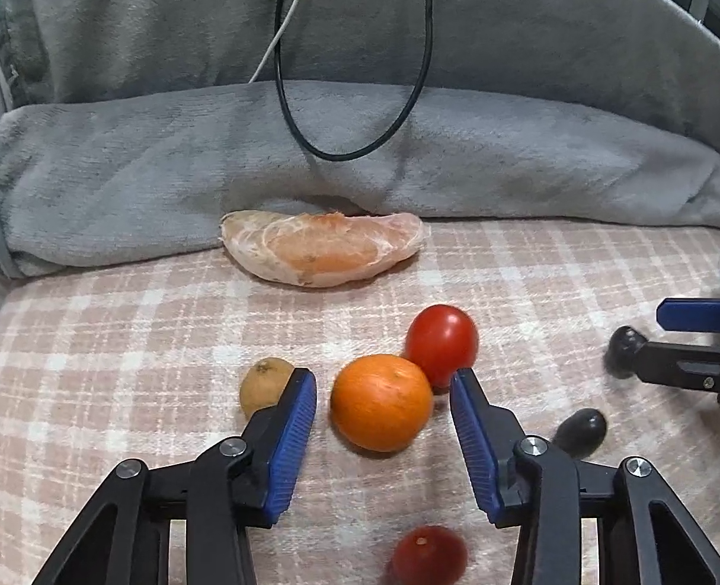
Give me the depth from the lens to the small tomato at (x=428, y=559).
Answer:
approximately 9.0 cm
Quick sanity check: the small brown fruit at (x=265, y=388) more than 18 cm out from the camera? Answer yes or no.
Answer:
no
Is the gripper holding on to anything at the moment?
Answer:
No, it doesn't appear to be holding anything.
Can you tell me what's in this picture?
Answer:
Several small fruits, including an orange one, red tomatoes and a peeled citrus segment, lie on a plaid cloth in front of a grey blanket, with black and blue gripper fingers in the foreground.
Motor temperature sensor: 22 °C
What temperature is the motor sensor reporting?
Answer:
The motor temperature sensor reads 22 °C.
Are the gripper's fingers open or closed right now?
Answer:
They are open.
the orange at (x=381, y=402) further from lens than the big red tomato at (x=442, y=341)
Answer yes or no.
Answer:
no
